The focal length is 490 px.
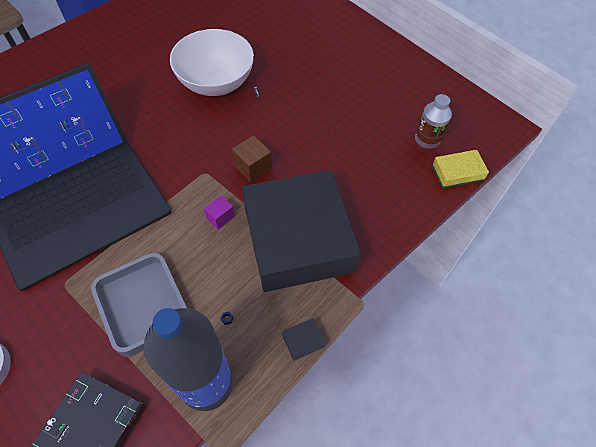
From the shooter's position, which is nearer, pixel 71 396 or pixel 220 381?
pixel 220 381

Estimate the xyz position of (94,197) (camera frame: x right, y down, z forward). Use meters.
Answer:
(-0.406, -0.053, 0.969)

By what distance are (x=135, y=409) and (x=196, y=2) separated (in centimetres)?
103.6

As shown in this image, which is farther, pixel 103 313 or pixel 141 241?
pixel 141 241

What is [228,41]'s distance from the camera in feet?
3.785

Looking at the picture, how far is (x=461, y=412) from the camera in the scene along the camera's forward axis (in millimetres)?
1655

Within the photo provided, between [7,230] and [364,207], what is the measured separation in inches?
27.26

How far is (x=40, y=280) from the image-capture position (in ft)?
2.895

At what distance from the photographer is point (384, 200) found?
995 millimetres

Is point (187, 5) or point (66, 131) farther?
point (187, 5)

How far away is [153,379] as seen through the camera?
80.6 centimetres

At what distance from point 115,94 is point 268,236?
1.839 feet

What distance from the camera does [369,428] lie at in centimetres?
162.4

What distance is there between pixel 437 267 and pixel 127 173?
3.956ft

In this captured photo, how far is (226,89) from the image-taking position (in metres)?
1.069

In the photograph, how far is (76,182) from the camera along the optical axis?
984mm

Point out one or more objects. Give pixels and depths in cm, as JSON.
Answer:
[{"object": "box", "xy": [299, 230], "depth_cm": 86.6}, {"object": "block", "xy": [303, 339], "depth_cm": 81.9}, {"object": "bottle", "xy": [433, 122], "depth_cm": 99.7}]

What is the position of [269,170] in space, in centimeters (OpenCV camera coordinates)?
(-6.0, -11.2, 102.6)
